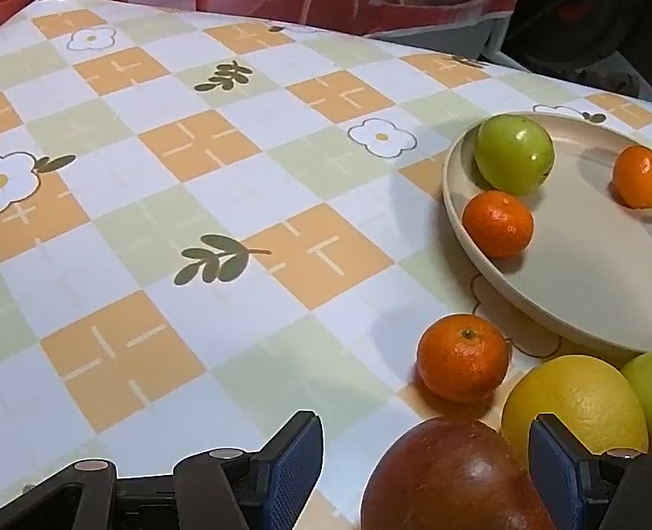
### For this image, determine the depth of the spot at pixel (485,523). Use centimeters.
16.6 cm

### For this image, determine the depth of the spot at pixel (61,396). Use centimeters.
23.7 cm

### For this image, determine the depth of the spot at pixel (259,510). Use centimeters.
10.0 cm

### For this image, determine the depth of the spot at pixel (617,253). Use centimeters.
33.3 cm

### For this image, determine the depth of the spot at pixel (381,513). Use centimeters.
17.7 cm

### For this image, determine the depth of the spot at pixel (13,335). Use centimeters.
25.4 cm

